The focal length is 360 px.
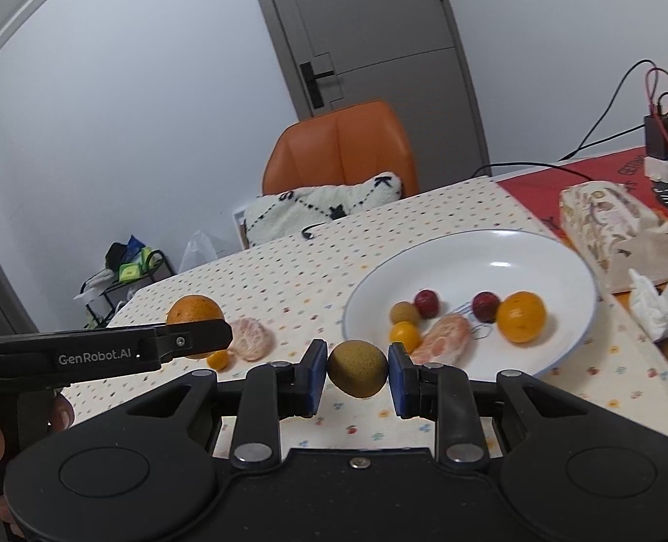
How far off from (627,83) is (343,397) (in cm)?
91.9

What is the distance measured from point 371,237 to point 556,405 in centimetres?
45.0

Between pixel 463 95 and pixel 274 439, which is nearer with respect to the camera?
pixel 274 439

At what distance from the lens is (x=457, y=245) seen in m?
0.35

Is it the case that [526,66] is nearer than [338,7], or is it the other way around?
[526,66]

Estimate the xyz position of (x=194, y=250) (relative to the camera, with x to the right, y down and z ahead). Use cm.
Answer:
(-67.9, -9.8, 167.4)

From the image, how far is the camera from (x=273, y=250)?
59.4 centimetres

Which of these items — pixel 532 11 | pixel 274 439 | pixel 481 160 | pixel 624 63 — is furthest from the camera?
pixel 481 160

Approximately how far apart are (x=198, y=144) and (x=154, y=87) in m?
0.42

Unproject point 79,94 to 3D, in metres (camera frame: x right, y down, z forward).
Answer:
(-1.490, -0.992, 1.508)

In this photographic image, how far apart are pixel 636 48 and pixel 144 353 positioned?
3.178 feet

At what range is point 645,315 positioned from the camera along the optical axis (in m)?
0.19

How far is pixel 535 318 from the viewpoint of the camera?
8.84 inches

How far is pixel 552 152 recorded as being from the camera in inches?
41.80

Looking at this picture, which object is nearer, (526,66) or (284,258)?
(284,258)

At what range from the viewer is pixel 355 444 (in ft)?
0.75

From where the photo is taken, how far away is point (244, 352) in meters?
0.35

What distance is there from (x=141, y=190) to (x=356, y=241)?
1736 millimetres

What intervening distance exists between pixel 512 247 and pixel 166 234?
196.5 cm

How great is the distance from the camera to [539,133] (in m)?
1.10

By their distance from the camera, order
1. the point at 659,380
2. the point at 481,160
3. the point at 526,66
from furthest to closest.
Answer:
the point at 481,160
the point at 526,66
the point at 659,380

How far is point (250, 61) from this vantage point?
4.953 ft

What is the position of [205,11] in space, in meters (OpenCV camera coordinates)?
(-0.663, -1.270, 1.372)
